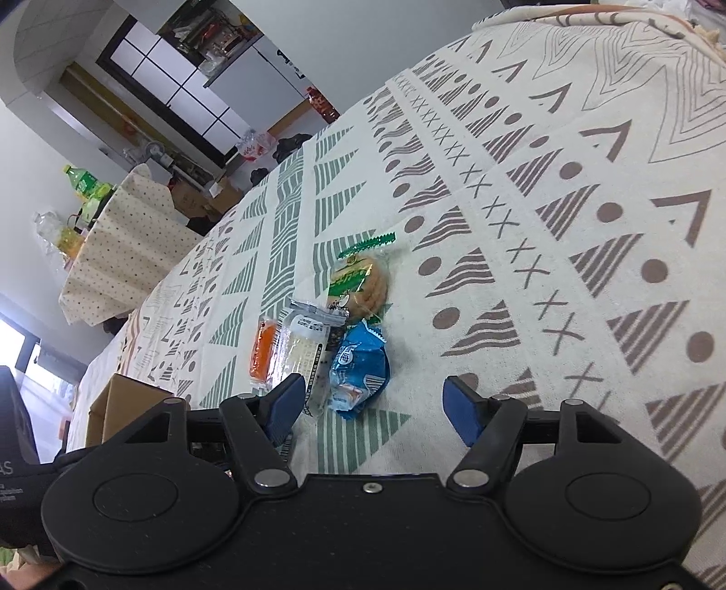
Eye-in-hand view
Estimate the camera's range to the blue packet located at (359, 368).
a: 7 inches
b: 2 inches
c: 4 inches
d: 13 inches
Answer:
a: 7 inches
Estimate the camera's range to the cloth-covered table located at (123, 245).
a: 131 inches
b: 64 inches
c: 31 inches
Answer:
c: 31 inches
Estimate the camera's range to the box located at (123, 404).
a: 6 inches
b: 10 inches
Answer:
b: 10 inches
